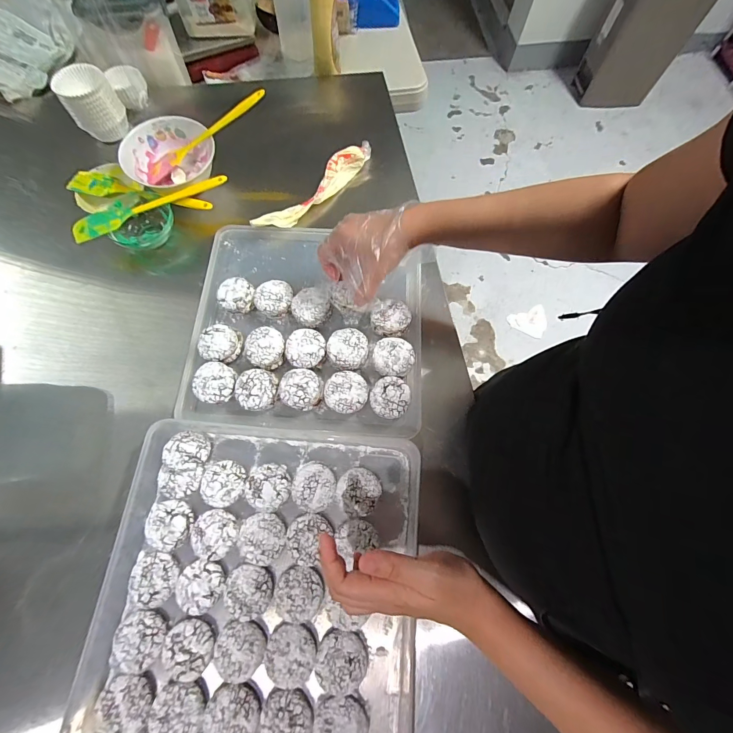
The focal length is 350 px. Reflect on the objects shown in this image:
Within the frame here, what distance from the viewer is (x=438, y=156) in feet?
5.298

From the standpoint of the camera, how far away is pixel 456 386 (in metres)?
0.454

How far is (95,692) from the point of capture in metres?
0.327

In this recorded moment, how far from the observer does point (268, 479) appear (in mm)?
389

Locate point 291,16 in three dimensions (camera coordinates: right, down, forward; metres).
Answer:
(-0.150, -0.700, 0.702)

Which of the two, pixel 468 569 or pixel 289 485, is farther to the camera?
pixel 289 485

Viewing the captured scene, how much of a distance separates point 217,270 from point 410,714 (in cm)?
55.6

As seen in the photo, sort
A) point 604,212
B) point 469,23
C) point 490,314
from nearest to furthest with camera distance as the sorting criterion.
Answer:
point 604,212 → point 490,314 → point 469,23

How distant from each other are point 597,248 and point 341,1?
0.776 metres

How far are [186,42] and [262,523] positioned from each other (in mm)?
869

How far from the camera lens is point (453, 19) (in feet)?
6.323

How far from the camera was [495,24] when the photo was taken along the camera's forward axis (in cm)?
185.4

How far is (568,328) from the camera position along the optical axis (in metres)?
1.331

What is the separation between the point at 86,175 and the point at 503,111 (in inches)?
73.31

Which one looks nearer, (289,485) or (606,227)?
(606,227)

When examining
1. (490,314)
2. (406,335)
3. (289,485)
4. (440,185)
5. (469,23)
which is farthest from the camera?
(469,23)

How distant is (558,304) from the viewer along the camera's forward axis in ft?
4.423

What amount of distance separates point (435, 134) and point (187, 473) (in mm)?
1859

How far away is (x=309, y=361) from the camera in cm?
42.7

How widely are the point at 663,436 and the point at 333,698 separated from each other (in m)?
0.379

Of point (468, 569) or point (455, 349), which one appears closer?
point (468, 569)

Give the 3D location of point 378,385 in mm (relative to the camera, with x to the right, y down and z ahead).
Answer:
(14, 22, 415)

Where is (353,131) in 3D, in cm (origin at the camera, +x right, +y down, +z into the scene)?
(-2.7, -50.2, 75.0)
